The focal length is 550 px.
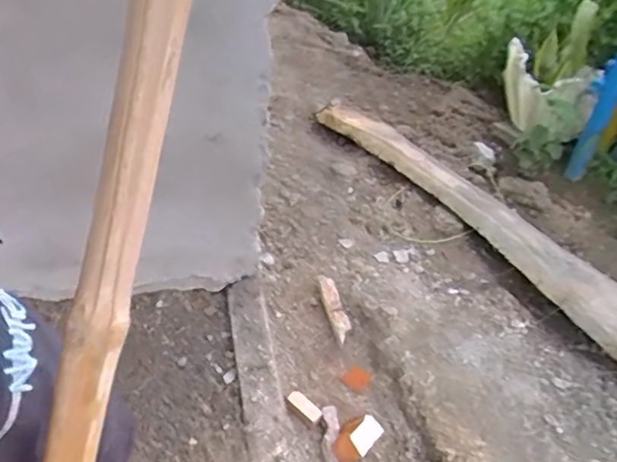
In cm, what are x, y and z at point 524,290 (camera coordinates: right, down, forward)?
(64.0, 17.7, 162.2)

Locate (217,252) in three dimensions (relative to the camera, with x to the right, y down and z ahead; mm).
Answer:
(-242, 58, 1459)

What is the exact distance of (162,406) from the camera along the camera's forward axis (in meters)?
1.33

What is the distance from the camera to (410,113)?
2.63 m

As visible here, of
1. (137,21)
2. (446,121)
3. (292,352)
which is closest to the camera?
(137,21)

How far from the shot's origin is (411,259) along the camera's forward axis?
69.49 inches

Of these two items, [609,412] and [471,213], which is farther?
[471,213]

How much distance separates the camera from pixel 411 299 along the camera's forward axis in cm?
161.2

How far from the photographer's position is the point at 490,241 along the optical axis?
5.601 feet

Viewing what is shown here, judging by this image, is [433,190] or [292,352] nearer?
[292,352]

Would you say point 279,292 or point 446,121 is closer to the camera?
point 279,292

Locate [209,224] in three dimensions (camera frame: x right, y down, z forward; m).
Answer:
(-0.256, -0.017, 1.413)

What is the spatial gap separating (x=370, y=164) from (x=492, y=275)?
0.69 m

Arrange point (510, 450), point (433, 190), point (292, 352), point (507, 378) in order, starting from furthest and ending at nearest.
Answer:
1. point (433, 190)
2. point (292, 352)
3. point (507, 378)
4. point (510, 450)

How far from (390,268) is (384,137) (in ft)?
2.19

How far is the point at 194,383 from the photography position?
1.37 metres

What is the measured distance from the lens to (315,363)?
1492 millimetres

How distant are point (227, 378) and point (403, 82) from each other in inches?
71.87

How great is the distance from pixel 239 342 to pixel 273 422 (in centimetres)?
24.8

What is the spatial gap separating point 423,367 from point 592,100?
3.958ft

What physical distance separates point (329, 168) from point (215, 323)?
90.5 cm

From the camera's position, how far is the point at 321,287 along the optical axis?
5.347 feet

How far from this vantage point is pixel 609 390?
52.40 inches
